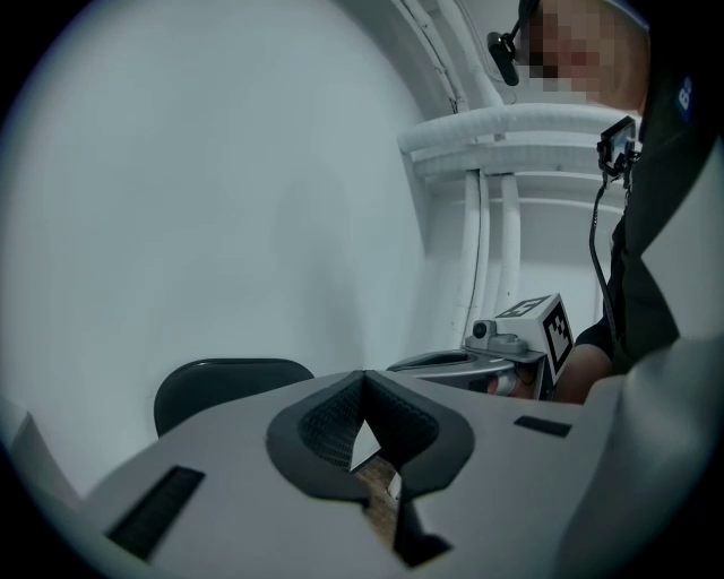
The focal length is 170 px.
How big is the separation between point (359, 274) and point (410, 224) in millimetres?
495

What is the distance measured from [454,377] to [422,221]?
1083 mm

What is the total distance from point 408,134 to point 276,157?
758mm

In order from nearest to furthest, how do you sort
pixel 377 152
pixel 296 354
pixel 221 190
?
1. pixel 221 190
2. pixel 296 354
3. pixel 377 152

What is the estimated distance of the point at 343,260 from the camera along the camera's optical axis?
59.3 cm

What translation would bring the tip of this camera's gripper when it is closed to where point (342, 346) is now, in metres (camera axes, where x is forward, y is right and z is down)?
(0.526, -0.084, 0.168)

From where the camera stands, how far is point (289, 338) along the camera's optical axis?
47.3cm

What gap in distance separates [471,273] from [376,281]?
1.623 feet

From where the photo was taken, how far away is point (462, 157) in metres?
0.725

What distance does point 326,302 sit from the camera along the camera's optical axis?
1.844 feet

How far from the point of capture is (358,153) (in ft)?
1.857

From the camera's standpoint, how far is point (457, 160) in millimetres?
747

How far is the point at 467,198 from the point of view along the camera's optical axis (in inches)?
32.47

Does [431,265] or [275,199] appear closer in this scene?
[275,199]

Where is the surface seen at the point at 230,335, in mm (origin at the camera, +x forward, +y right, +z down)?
(351, -321, 113)

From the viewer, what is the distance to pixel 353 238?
1.982 feet

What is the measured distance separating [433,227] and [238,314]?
1.222 metres

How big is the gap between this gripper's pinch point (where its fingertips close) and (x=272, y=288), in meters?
0.400

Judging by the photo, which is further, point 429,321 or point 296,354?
point 429,321

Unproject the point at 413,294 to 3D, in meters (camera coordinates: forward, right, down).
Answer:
(1.046, 0.321, 0.034)

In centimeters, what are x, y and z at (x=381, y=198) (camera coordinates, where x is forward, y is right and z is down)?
(70.3, 8.7, -40.1)

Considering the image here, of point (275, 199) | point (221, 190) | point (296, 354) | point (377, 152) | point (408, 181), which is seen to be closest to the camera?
point (221, 190)

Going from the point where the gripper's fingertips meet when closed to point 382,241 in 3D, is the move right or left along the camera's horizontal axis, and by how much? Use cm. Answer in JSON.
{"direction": "right", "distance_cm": 8.4}

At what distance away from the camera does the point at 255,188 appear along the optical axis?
339mm

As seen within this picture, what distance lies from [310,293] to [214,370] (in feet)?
1.083

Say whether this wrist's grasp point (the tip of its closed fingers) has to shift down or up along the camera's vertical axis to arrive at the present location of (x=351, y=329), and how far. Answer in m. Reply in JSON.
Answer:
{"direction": "down", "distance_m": 0.106}

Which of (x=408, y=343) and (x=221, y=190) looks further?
(x=408, y=343)
